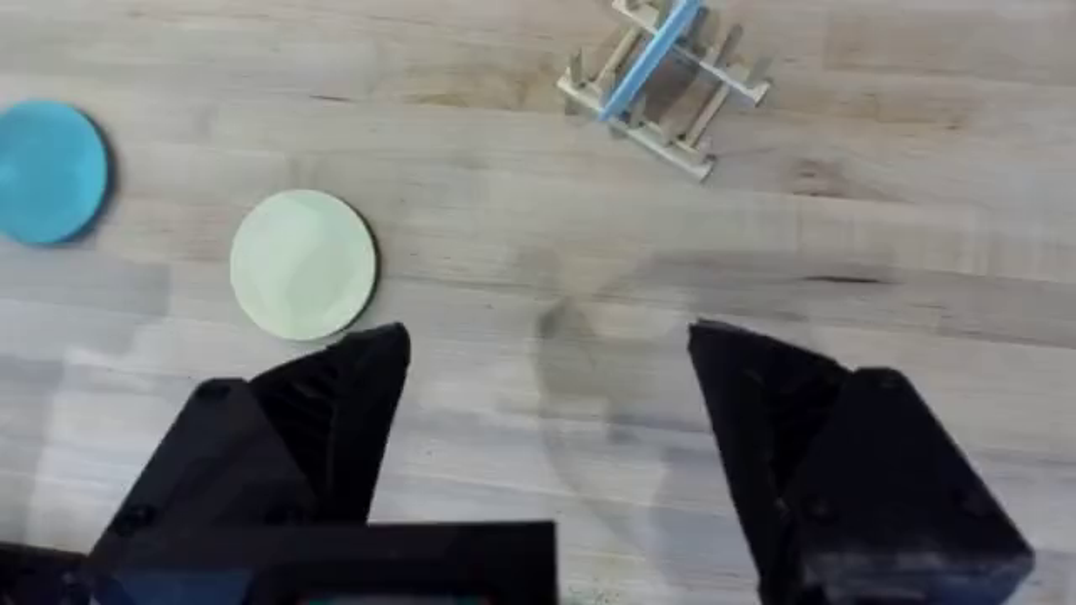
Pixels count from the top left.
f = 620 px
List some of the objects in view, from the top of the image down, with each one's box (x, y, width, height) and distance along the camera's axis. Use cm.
1. blue plate: [0, 101, 108, 143]; 49.1 cm
2. pale green plate: [230, 190, 148, 151]; 47.6 cm

